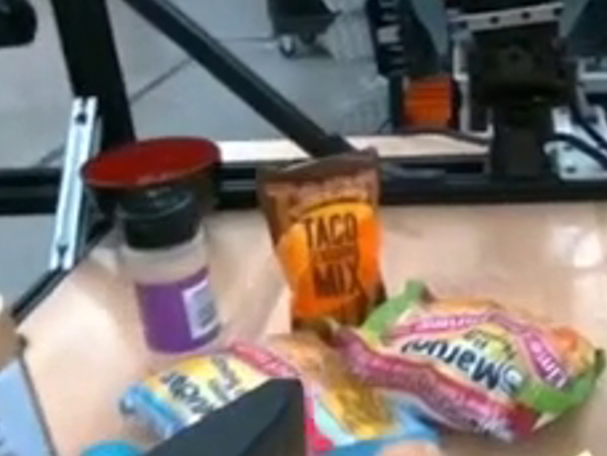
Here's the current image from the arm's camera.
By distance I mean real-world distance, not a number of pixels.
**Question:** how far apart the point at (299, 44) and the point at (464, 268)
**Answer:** 133 inches.

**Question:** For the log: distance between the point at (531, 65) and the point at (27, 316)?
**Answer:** 17 inches.

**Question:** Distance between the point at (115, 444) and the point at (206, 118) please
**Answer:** 119 inches.

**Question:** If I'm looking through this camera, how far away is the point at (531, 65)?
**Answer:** 26 inches.

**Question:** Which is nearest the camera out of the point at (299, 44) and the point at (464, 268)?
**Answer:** The point at (464, 268).

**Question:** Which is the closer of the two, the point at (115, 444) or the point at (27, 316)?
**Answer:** The point at (115, 444).

